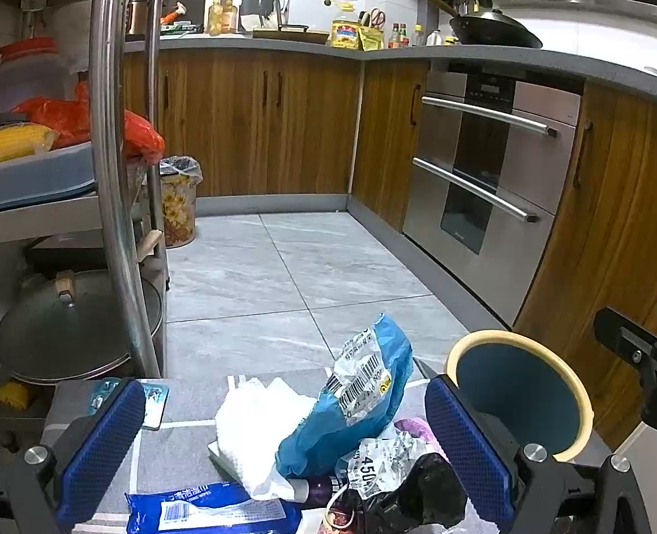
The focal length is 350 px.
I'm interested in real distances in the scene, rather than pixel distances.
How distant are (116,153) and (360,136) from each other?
1.367 m

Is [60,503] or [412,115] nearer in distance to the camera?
[60,503]

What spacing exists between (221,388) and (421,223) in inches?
37.34

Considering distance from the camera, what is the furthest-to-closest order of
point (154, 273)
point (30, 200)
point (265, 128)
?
1. point (265, 128)
2. point (154, 273)
3. point (30, 200)

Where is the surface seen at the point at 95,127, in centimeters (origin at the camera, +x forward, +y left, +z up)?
(26.6, 22.3, 14.3)

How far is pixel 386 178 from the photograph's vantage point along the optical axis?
53.80 inches

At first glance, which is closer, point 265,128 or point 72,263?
point 72,263

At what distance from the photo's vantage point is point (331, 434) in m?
0.261

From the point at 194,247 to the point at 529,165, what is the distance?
1.133 m

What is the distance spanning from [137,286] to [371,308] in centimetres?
75.8

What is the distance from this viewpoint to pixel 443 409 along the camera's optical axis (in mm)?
96

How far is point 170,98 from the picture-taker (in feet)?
3.871

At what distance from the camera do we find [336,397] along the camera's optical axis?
25.6 cm

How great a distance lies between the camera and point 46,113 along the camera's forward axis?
34.8 centimetres

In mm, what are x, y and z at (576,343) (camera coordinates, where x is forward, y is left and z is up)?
(620, -563, -157)

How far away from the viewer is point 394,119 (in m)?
1.249

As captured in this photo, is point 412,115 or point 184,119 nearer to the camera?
point 412,115

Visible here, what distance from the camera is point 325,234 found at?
1471 mm

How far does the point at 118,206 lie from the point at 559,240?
32.47 inches

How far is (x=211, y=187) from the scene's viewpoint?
1.436 meters

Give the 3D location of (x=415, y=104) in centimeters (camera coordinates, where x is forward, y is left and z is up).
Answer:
(111.2, -32.1, 57.1)

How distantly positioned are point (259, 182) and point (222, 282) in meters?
0.624

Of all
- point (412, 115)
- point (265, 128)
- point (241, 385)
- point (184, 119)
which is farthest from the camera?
point (265, 128)
